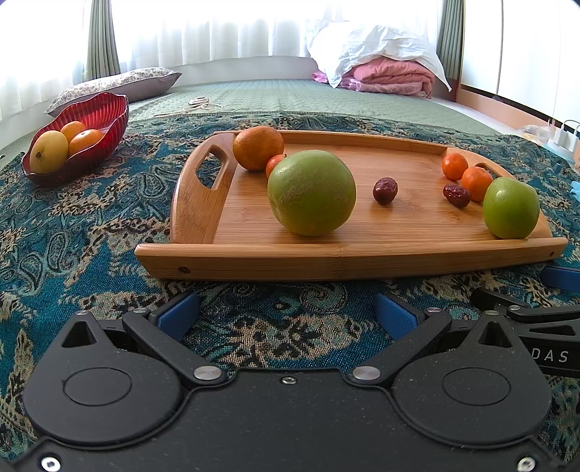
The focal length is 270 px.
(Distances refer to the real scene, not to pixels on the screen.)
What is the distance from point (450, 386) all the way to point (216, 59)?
1.70 m

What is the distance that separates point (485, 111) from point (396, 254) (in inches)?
62.47

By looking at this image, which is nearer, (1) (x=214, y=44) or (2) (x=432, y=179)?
(2) (x=432, y=179)

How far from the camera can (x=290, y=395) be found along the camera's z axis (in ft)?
0.17

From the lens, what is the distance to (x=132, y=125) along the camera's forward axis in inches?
19.99

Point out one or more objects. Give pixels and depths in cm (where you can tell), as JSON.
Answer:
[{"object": "big green apple", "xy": [312, 192], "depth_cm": 16.0}, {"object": "small tangerine", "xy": [273, 163]}, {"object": "red glass bowl", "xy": [105, 113]}, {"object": "wooden tray", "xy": [363, 254], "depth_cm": 15.0}, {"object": "pillow", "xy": [120, 85], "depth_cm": 91.4}]

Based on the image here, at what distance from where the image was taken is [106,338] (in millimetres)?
66

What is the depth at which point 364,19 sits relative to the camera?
124.4 centimetres

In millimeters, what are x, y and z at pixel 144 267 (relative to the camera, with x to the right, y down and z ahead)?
(-89, 23, 149)

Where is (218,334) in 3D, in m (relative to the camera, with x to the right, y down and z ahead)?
(-0.036, 0.055, 0.130)

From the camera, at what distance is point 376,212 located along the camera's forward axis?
219 millimetres

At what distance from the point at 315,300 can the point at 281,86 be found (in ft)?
3.83

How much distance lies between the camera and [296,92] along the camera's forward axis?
3.143ft

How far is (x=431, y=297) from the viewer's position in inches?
6.04

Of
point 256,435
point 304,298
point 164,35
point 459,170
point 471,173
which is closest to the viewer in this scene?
point 256,435

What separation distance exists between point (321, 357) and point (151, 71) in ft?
4.45

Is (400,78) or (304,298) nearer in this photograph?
(304,298)

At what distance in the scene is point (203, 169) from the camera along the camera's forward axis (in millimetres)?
299
